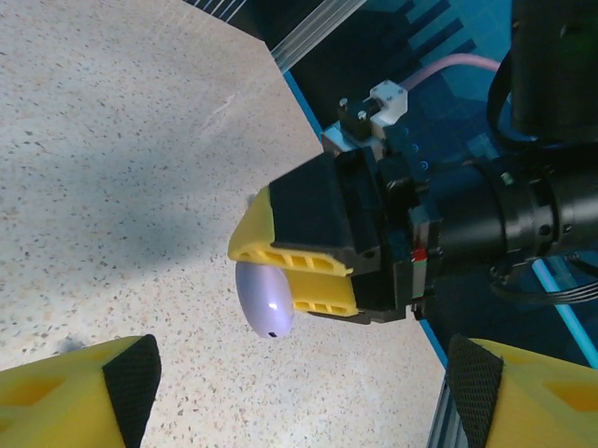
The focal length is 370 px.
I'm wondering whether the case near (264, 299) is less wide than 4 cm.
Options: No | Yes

Yes

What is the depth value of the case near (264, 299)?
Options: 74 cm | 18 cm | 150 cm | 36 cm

18 cm

